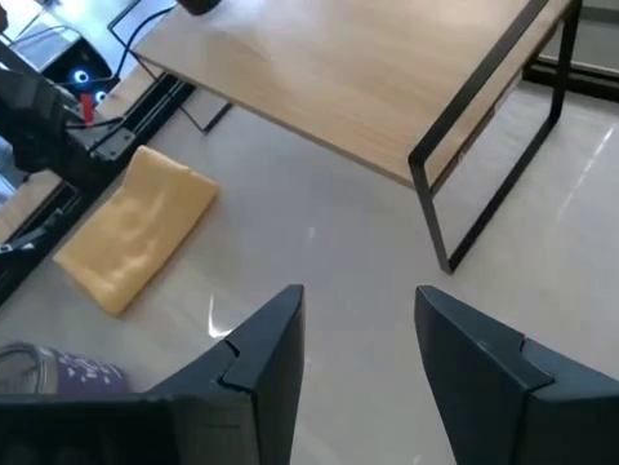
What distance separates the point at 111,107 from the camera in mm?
723

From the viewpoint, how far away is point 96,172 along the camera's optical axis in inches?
24.34

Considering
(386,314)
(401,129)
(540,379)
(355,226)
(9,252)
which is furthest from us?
(9,252)

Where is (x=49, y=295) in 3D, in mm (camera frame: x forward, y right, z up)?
(570, -343, -83)

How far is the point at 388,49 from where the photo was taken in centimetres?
33.0

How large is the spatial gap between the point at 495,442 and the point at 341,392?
0.322m

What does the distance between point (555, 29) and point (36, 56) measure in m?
2.204

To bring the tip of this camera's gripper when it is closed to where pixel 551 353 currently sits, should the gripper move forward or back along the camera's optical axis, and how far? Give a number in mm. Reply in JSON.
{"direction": "back", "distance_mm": 39}

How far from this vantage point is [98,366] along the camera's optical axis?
0.432 metres

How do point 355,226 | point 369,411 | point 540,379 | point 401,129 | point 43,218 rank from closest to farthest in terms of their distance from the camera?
point 540,379 → point 401,129 → point 369,411 → point 355,226 → point 43,218

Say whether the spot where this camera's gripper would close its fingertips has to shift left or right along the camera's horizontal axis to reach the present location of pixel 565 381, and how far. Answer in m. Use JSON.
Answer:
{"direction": "right", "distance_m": 0.022}

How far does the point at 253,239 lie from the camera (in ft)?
1.602

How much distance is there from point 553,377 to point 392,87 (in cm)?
28.3

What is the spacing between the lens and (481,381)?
0.072 metres

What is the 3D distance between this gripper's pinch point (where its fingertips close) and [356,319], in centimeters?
29.7

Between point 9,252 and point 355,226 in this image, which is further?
point 9,252

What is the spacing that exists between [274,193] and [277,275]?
110 millimetres

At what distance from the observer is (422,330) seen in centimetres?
10.0

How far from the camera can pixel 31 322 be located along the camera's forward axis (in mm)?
559

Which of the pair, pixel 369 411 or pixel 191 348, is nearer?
pixel 369 411

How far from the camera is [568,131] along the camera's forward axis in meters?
0.406

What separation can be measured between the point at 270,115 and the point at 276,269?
0.174 metres

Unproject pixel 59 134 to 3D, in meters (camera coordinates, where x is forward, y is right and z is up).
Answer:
(0.556, -0.321, 0.126)

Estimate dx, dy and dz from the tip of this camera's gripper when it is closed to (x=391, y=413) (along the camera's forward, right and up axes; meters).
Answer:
(0.240, 0.052, -0.133)

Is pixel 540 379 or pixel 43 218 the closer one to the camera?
pixel 540 379

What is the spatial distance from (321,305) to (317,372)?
0.211 ft

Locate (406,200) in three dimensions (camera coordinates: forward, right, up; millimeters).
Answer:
(437, 103, 33)
